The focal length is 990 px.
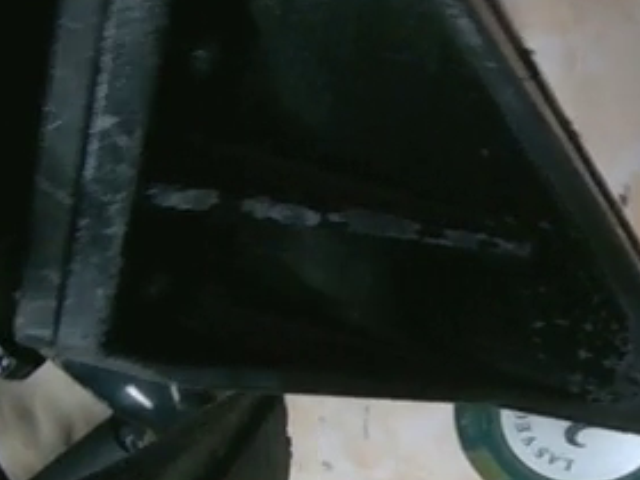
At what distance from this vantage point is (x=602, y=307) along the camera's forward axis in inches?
5.01

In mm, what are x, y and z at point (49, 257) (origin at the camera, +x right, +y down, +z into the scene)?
(-29, 2, 118)

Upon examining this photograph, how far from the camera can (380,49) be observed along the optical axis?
11.6 cm

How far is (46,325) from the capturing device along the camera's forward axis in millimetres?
122

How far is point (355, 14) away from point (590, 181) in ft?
0.11

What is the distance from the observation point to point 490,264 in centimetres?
12.7

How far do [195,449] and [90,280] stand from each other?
0.073ft

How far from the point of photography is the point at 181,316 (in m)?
0.13

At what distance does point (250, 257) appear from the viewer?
13.0 cm

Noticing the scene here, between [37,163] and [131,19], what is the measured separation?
23 mm

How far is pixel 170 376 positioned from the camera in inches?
4.92

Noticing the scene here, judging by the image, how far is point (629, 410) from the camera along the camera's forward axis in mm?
133

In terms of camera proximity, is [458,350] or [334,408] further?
[334,408]

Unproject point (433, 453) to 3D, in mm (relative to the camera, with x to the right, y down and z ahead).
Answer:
(28, 53, 245)

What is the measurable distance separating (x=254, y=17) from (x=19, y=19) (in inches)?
0.94

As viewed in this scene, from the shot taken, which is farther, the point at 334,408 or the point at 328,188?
the point at 334,408

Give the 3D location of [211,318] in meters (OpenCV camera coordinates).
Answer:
(-0.013, 0.010, 0.130)

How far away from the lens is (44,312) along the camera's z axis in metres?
0.12

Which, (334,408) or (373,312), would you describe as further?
(334,408)

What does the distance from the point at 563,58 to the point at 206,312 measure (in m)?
0.12

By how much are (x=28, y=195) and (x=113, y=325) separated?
17 mm
